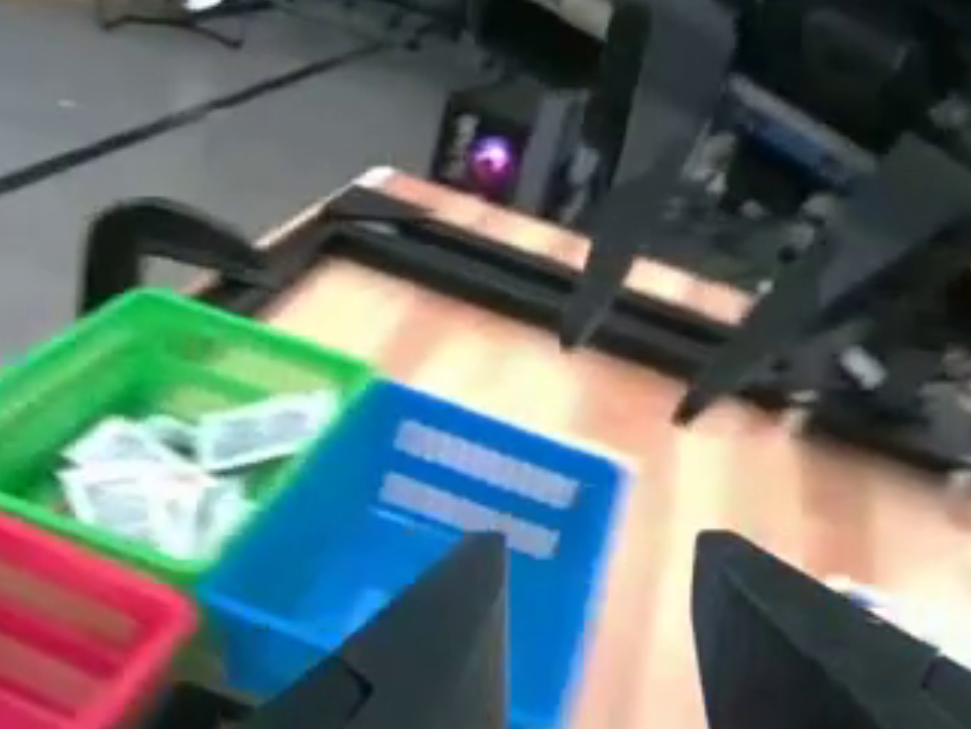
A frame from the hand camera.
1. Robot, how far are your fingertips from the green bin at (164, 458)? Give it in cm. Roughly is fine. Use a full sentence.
From the end effector fingertips to the green bin at (164, 458) it is 32 centimeters.
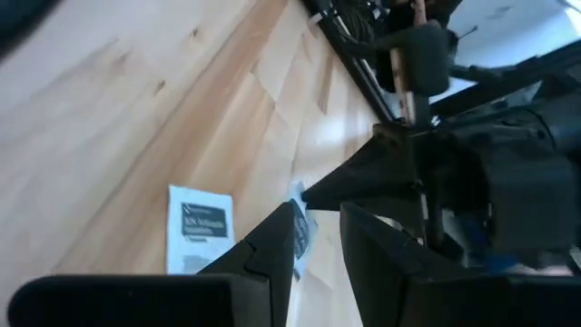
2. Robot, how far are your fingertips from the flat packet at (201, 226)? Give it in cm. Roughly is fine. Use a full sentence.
From the end effector fingertips to the flat packet at (201, 226) it is 11 centimeters.
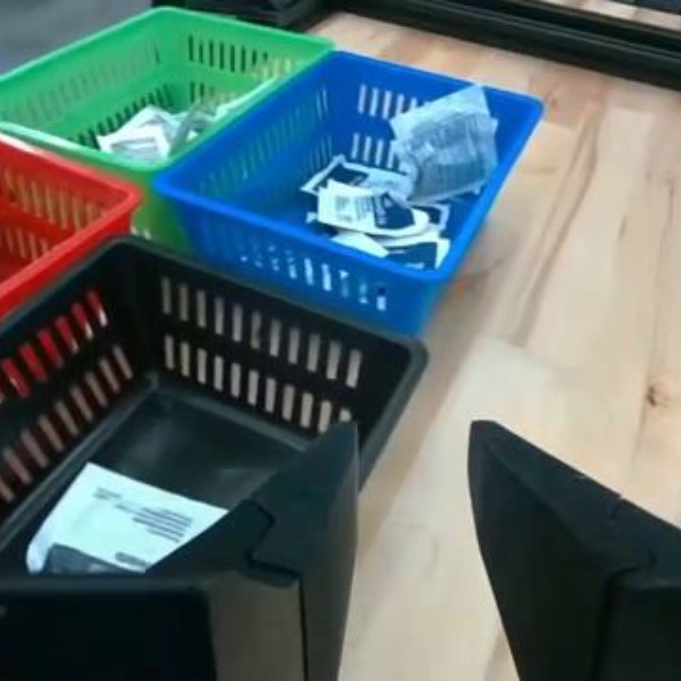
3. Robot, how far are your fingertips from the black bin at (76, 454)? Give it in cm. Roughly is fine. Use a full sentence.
From the end effector fingertips to the black bin at (76, 454) it is 14 centimeters.
